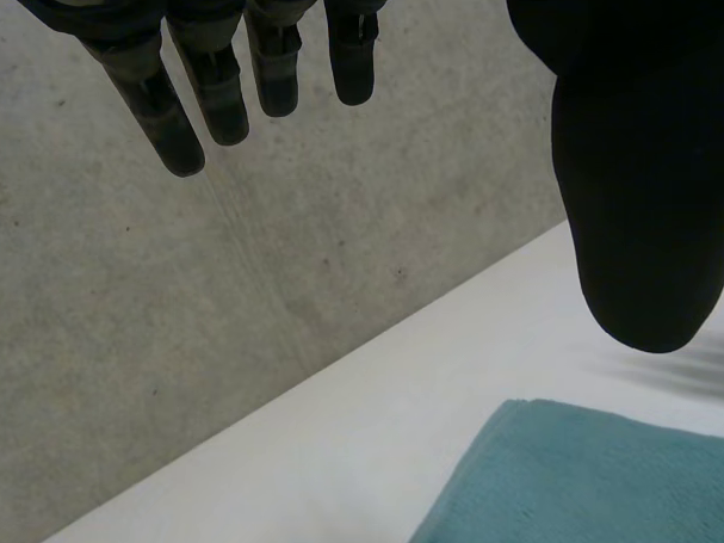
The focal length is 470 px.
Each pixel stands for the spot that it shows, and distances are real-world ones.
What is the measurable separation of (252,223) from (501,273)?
0.432m

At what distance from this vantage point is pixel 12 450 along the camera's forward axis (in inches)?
23.02

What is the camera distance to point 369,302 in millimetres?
787

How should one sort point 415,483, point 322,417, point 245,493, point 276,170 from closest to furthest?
point 415,483 < point 245,493 < point 322,417 < point 276,170

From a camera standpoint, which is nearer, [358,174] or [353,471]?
[353,471]

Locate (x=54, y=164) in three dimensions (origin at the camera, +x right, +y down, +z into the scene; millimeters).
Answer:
(-389, -136, 594)

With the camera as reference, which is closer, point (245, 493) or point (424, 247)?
point (245, 493)

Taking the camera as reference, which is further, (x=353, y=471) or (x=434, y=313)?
(x=434, y=313)

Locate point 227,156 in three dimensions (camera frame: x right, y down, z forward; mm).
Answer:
(-195, -166, 683)

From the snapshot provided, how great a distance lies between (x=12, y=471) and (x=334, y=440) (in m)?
0.418

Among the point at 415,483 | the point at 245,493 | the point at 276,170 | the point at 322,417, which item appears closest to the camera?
the point at 415,483

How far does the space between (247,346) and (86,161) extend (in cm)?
33.0

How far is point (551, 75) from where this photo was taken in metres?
0.941

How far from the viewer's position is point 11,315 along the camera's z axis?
0.580 metres

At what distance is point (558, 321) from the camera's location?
56.6cm

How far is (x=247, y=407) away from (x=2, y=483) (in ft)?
1.011

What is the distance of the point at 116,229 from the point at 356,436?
0.414 metres

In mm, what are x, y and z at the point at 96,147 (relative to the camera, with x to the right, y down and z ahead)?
(-347, -162, 612)

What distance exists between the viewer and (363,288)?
78.1cm

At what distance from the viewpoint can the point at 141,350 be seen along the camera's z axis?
0.643 m

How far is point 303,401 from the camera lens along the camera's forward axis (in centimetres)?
66.6

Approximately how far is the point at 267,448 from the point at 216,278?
0.826ft

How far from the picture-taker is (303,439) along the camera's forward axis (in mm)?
560
